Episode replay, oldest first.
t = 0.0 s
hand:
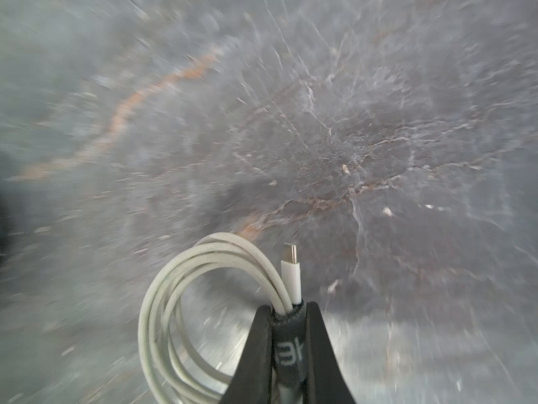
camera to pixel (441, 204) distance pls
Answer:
about 11.0 centimeters
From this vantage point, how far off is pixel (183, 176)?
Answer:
about 14.5 centimeters
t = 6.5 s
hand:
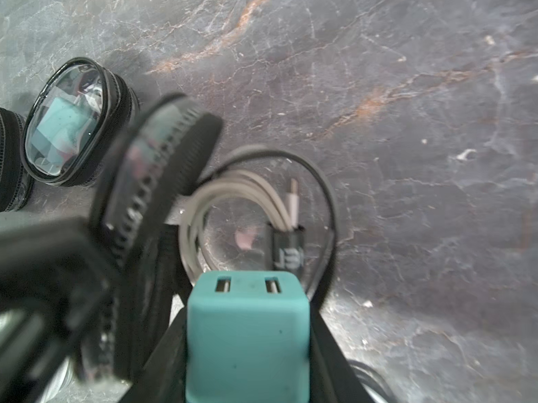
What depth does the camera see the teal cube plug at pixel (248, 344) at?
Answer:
about 7.6 centimeters
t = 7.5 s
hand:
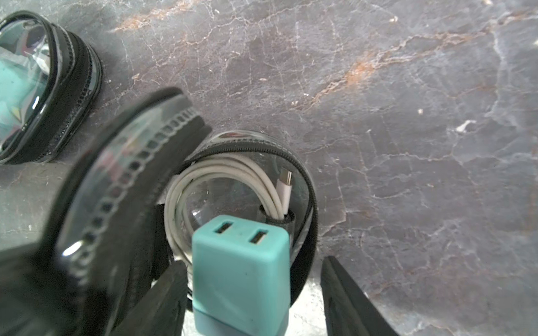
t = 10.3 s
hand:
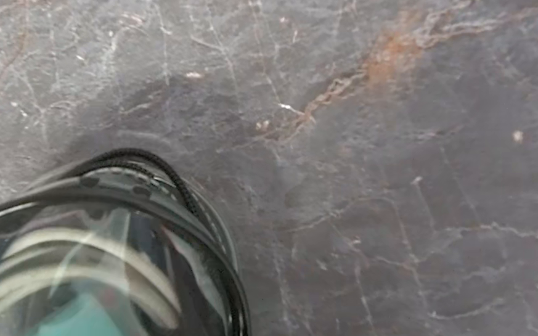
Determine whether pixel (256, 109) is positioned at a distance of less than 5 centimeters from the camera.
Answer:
no
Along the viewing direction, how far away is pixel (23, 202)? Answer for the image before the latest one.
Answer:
about 17.6 centimeters
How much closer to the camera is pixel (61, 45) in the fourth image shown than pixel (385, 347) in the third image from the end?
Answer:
2.1 centimeters
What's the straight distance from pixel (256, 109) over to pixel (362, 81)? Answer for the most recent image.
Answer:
about 2.9 centimeters
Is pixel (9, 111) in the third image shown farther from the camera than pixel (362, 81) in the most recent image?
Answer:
yes
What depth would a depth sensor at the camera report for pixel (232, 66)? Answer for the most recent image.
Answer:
about 11.7 centimeters
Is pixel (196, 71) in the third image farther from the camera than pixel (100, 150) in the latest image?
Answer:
yes
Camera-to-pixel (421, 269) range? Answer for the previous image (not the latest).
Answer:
about 12.2 centimeters
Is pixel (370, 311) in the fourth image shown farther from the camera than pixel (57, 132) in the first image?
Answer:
no
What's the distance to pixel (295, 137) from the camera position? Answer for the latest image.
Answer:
about 11.6 centimeters
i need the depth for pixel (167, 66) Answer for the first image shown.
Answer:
about 14.8 centimeters
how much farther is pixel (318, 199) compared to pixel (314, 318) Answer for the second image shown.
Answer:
about 6.8 centimeters
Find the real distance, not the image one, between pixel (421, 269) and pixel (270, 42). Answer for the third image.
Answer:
about 14.3 centimeters
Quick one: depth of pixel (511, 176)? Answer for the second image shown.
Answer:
about 13.6 centimeters
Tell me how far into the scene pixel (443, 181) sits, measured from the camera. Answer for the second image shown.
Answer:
about 14.2 centimeters
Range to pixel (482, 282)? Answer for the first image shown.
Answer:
about 10.6 centimeters
